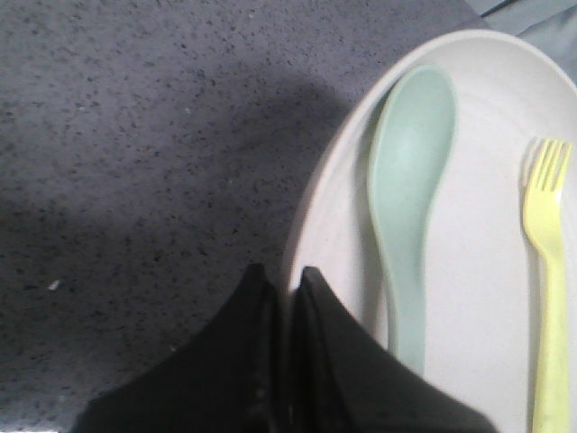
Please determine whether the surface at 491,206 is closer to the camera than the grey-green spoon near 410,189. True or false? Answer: False
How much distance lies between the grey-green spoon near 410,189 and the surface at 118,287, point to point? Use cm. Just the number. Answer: 13.3
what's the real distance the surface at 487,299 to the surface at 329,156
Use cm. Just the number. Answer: 12.6
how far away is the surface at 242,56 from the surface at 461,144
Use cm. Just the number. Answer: 14.4
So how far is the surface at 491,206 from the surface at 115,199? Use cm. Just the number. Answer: 17.5
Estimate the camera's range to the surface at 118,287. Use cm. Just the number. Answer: 19.7
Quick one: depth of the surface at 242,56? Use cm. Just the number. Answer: 27.3
